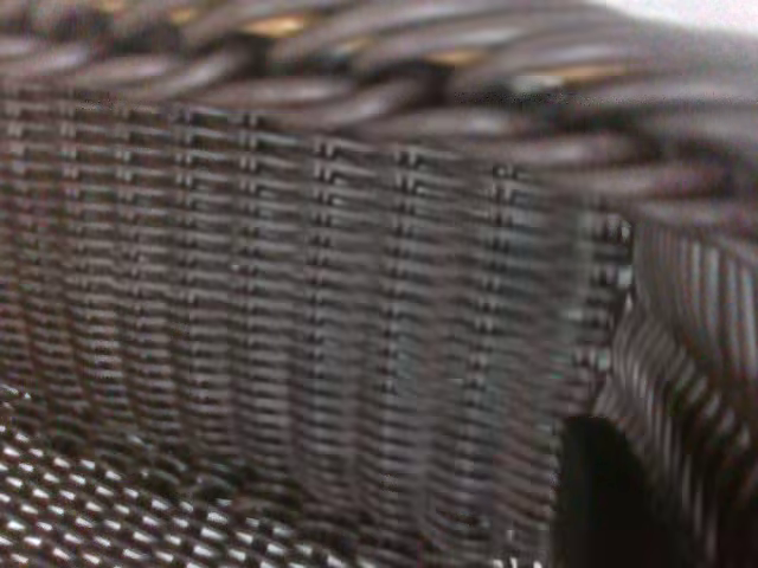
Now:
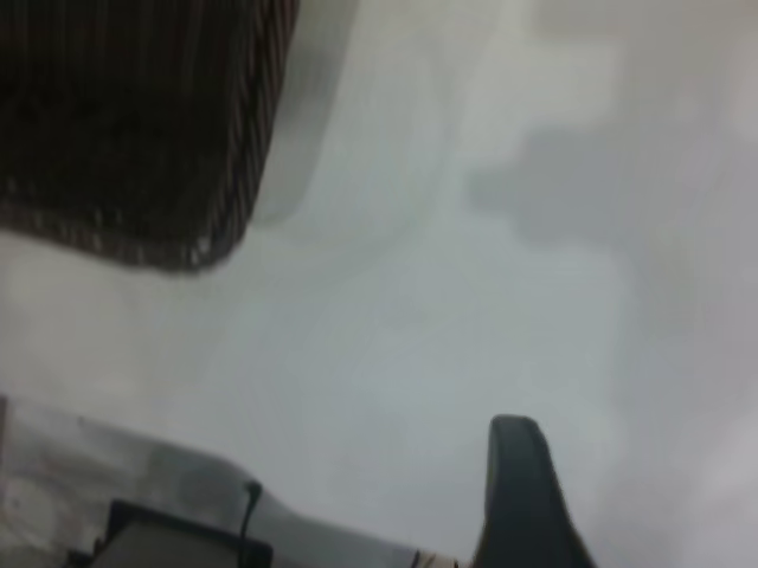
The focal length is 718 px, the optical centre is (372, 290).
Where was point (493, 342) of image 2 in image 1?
out of view
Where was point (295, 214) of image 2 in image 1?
out of view
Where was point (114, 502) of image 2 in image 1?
out of view
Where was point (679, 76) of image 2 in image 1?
out of view
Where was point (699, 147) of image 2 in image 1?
out of view
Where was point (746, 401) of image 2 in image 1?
out of view
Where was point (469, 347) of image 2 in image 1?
out of view
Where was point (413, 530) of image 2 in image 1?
out of view
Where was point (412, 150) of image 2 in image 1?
out of view
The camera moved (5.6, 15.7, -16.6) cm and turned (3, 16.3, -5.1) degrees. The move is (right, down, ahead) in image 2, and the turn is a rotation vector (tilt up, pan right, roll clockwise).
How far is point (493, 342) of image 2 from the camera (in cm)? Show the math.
Same point in image 1: out of view, so can't triangulate
Estimated depth ≈ 40.3 cm
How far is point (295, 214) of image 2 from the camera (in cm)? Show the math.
Same point in image 1: out of view, so can't triangulate
Estimated depth ≈ 39.9 cm
